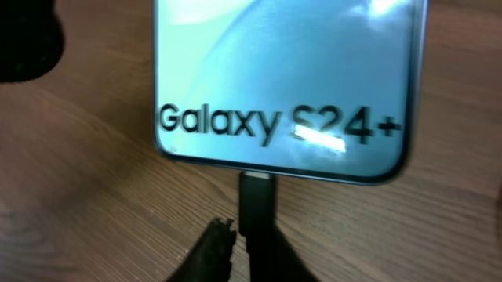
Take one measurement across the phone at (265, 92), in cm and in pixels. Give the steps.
True size ≈ 7.5 cm
Edge pixels: (154, 92), (418, 92)
Size in pixels = 418 - 154 = 264 px
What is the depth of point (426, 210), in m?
0.258
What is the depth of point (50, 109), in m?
0.412
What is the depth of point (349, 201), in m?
0.274
